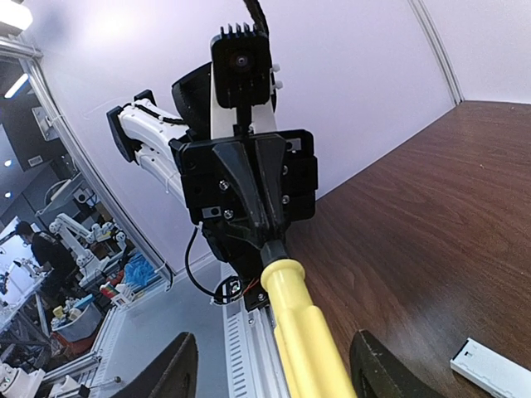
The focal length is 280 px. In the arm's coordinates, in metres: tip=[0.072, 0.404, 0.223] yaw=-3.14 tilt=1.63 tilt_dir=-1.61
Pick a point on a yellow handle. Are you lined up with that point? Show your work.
Yellow handle: pixel (314, 369)
Spot straight below the gripper: (274, 347)
Gap right in the image ~ 0.017 m
Gap up in the image ~ -0.021 m
Image right, in the arm's axes = (cos(yaw), sin(yaw)) = (cos(-3.14), sin(-3.14)) = (-1.000, -0.002)
Image up, in the arm's axes = (-sin(yaw), cos(yaw)) = (0.002, -1.000)
Move = gap right * image right + gap up * image up = 0.017 * (-1.000, -0.002) + (-0.021) * (0.002, -1.000) = (-0.017, 0.021) m
Goal = tip + move = (0.072, 0.404) + (-0.017, 0.021) = (0.055, 0.425) m
Distance to move = sqrt((-0.017)**2 + 0.021**2) = 0.027 m
Lined up (within 0.02 m)? 0.027 >= 0.02, so no
